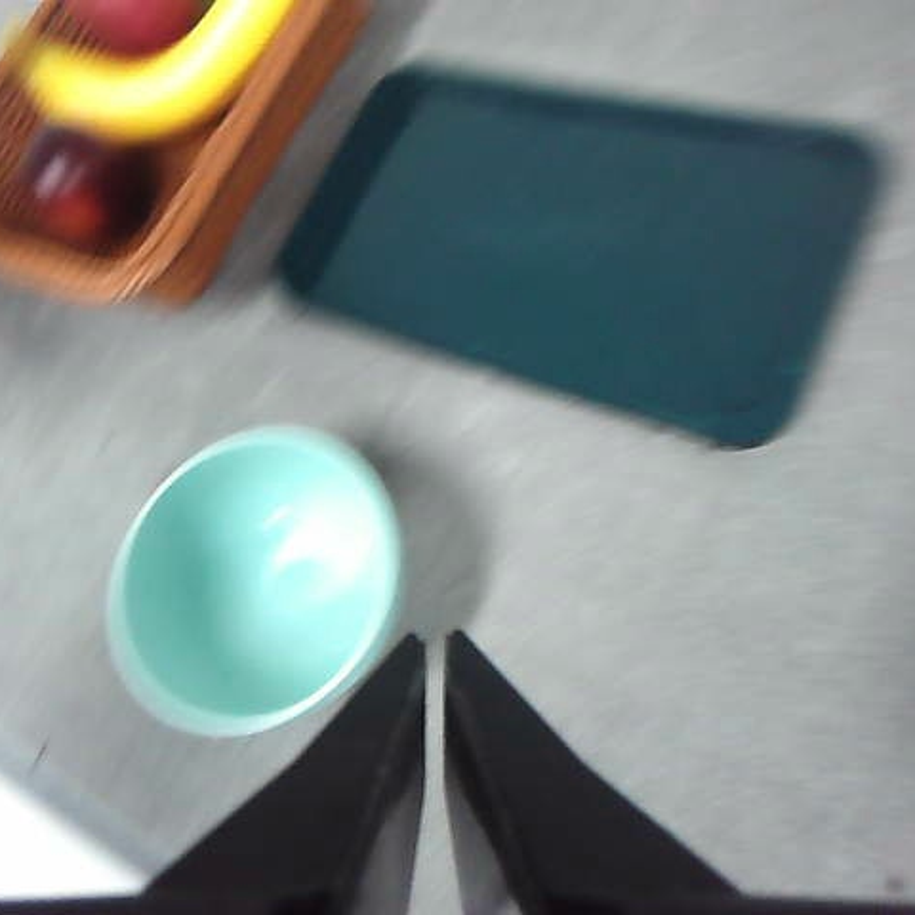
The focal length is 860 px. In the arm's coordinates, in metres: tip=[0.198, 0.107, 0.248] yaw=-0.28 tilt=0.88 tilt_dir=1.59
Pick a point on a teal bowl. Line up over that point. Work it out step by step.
Teal bowl: pixel (256, 567)
Where the gripper would land: (633, 797)
Error right in the image ≈ -0.157 m
Error up in the image ≈ 0.098 m
Image right, in the arm's axes = (cos(yaw), sin(yaw)) = (cos(-0.28), sin(-0.28)) = (0.961, -0.276)
Image up, in the arm's axes = (-sin(yaw), cos(yaw)) = (0.276, 0.961)
Move = error right * image right + error up * image up = -0.157 * (0.961, -0.276) + 0.098 * (0.276, 0.961) = (-0.124, 0.138) m
Target = tip + move = (0.198, 0.107) + (-0.124, 0.138) = (0.074, 0.245) m
Distance to move = sqrt((-0.124)^2 + 0.138^2) = 0.186 m
Lined up before the move (within 0.02 m)? 0.186 >= 0.02, so no
